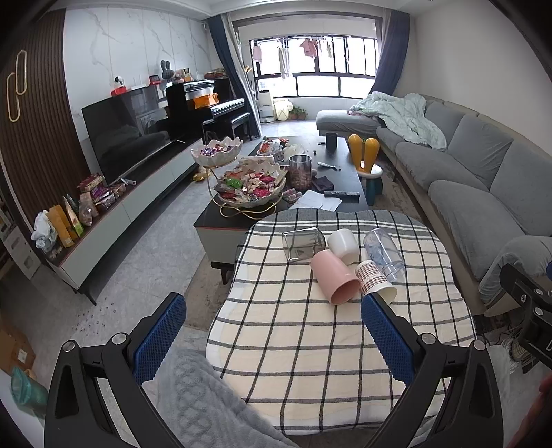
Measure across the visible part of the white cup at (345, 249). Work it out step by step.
Actual size ≈ 8.6 cm
Endpoints: (335, 230), (352, 263)
Size in the image = √((352 − 335)² + (263 − 230)²) = 37 px
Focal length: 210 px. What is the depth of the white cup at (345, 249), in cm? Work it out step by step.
Depth = focal length × actual size ÷ size in the image = 210 × 8.6 ÷ 37 = 48.8 cm
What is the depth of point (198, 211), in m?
1.68
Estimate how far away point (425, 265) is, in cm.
44.5
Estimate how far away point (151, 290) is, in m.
1.08
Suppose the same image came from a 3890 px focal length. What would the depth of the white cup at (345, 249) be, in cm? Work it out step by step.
Depth = focal length × actual size ÷ size in the image = 3890 × 8.6 ÷ 37 = 904.2 cm
